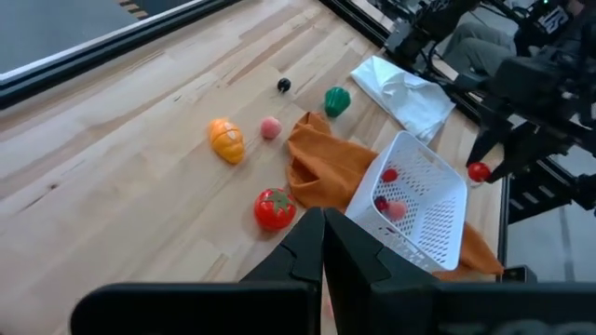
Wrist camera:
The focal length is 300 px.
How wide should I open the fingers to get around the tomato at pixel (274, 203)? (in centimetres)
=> About 5.2cm.
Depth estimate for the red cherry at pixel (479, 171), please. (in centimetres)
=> It's 35.6cm away.
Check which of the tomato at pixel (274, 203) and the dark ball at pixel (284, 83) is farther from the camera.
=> It would be the dark ball.
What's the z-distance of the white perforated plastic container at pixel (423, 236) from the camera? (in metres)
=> I'd estimate 0.488m.
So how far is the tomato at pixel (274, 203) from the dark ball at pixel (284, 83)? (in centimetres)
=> Around 25.8cm, point to point.
